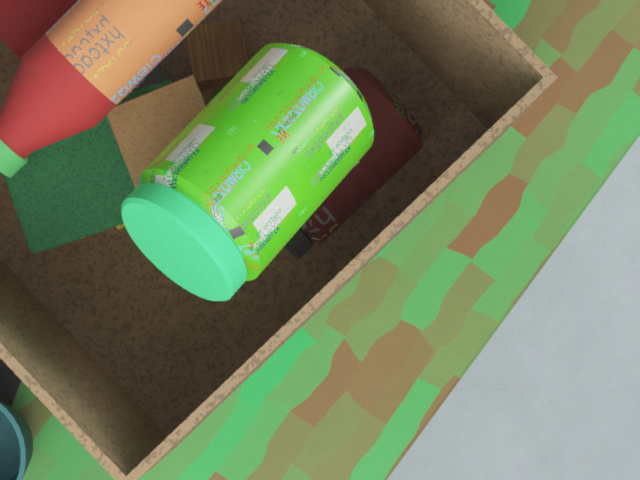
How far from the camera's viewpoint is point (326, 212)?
871 millimetres

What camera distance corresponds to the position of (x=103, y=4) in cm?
76.4

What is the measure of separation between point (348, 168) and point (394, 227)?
0.173ft

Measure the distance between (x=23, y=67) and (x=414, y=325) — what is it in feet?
1.022

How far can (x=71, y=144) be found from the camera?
823 mm

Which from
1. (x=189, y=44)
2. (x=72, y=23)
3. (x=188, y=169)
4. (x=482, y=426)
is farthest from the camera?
(x=482, y=426)

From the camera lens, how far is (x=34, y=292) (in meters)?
0.929

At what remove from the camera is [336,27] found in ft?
3.080

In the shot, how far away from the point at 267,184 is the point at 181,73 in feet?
0.837

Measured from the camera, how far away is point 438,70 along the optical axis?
916mm

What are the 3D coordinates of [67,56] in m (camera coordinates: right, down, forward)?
(-0.136, -0.099, 0.763)

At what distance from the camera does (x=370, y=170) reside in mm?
872

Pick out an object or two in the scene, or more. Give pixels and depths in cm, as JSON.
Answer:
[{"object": "block", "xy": [217, 52], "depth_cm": 90.2}]

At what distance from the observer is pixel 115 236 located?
93.1 cm

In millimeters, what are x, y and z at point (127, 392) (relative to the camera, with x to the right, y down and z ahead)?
(-125, 99, 925)

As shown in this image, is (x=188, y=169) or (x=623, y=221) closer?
(x=188, y=169)

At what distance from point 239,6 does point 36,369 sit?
316mm

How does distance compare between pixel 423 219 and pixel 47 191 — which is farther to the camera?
pixel 423 219
